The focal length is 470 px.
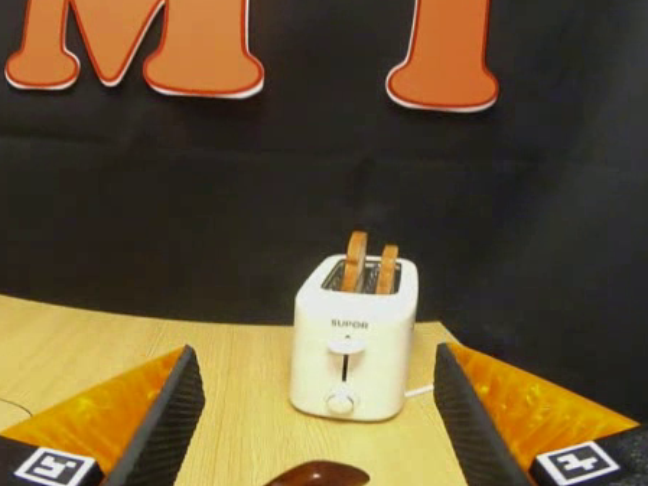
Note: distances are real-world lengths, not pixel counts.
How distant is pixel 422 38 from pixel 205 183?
35.3 centimetres

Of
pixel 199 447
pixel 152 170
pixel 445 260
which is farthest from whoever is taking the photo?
pixel 445 260

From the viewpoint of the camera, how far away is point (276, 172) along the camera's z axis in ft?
1.917

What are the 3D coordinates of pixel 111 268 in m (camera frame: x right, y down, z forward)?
(-0.310, 0.056, 0.636)

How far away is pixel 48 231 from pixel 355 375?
0.488 metres

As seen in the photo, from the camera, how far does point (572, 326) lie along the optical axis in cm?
61.5

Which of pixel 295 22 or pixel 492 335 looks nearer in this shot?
pixel 295 22

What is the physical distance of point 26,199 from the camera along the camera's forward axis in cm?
57.6

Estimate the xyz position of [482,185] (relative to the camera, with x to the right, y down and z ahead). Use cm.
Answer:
(22.1, -8.4, 61.4)

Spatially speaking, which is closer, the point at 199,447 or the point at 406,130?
the point at 199,447

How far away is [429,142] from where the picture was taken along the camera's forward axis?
58.0 cm

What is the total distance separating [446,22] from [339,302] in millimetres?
410

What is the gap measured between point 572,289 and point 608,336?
0.105 meters

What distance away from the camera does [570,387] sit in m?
0.621

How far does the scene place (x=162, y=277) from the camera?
64.6 cm

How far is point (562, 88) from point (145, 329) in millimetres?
727

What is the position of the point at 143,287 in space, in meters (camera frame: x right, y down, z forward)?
(-0.265, 0.085, 0.654)

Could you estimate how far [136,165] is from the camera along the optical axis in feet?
1.850

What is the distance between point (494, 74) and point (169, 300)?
59.0cm

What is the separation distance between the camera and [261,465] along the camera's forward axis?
0.400 meters

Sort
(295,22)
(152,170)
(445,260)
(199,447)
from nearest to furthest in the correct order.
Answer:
(199,447) < (295,22) < (152,170) < (445,260)

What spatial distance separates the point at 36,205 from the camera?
581mm
